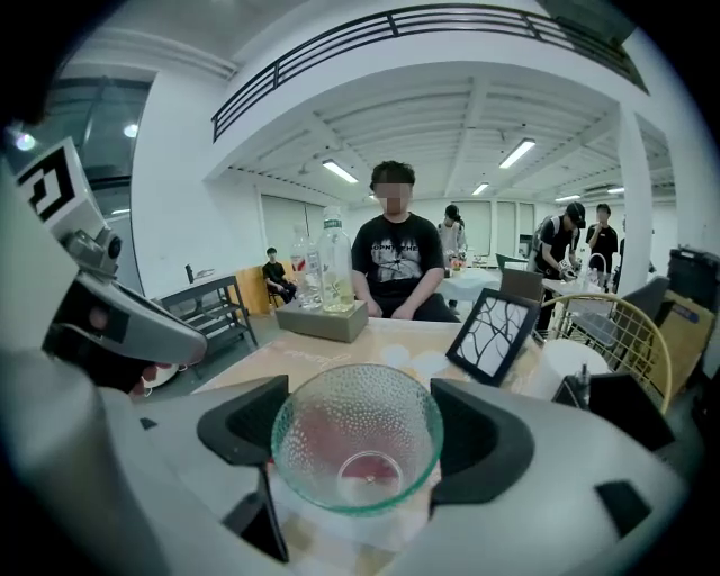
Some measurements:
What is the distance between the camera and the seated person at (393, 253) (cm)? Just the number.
82.2
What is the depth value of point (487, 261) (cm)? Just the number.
460.0
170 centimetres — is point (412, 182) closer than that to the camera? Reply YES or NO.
YES
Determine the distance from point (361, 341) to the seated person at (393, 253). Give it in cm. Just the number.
56.0
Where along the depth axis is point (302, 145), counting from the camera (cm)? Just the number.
204.2
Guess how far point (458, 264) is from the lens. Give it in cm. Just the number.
162.4
